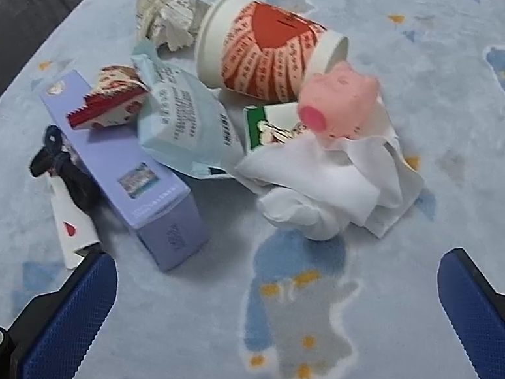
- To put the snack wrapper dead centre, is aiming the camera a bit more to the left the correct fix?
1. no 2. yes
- 2
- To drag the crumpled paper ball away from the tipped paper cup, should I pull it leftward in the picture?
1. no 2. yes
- 2
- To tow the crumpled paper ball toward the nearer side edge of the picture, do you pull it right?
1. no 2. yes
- 1
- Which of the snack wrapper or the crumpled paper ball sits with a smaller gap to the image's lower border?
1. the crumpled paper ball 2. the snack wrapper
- 2
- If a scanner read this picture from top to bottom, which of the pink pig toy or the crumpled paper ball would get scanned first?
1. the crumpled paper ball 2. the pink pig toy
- 1
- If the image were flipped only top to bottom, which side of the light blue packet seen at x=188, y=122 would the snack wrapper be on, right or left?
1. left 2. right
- 1
